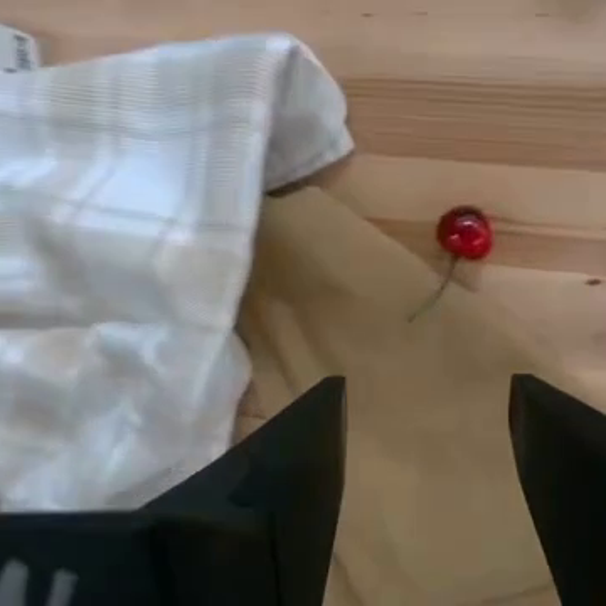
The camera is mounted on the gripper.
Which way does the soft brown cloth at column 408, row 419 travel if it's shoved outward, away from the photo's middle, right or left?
Right
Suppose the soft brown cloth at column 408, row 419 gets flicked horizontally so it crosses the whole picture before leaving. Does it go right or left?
Left
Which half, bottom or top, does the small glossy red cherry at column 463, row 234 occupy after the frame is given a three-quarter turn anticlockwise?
Bottom
